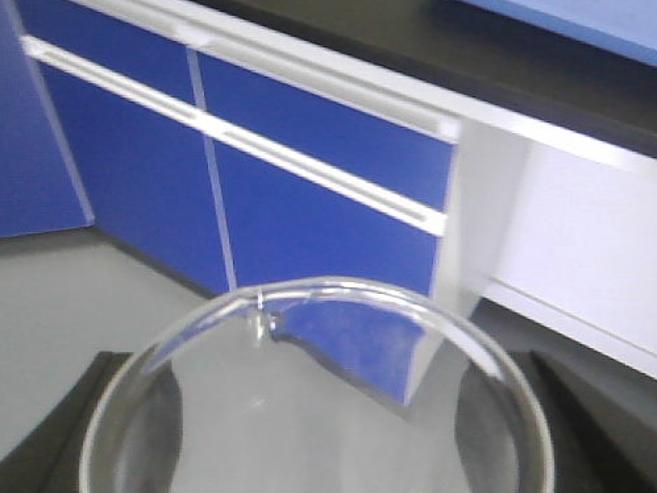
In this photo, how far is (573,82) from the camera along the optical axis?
2.022ft

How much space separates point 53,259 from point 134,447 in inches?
60.33

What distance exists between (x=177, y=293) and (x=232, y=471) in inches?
53.00

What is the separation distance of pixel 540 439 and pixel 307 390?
47 millimetres

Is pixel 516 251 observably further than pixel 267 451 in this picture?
Yes

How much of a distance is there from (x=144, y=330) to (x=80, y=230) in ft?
1.161

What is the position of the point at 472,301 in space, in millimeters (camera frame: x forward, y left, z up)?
(1202, -263, -100)

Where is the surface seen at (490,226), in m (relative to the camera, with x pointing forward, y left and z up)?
(1.045, -0.259, 0.033)

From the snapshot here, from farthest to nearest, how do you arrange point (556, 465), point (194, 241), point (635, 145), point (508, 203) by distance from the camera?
point (194, 241), point (508, 203), point (635, 145), point (556, 465)

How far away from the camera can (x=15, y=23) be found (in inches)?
42.68

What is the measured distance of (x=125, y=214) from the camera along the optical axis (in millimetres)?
1325

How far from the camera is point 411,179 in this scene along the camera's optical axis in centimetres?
79.2

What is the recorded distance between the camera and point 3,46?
110.8 cm

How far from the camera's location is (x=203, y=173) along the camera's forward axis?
3.462ft

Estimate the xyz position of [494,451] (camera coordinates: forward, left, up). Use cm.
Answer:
(10.7, -2.7, -3.3)

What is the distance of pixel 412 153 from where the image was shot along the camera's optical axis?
0.764 meters

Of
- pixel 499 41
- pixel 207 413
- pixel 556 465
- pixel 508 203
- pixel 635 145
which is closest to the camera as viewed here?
pixel 556 465

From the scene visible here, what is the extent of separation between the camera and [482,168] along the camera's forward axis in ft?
2.750

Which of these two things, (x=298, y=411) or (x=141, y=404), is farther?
(x=298, y=411)

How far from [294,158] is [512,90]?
0.360m

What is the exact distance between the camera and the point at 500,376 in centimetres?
10.8

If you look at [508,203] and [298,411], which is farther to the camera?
[508,203]
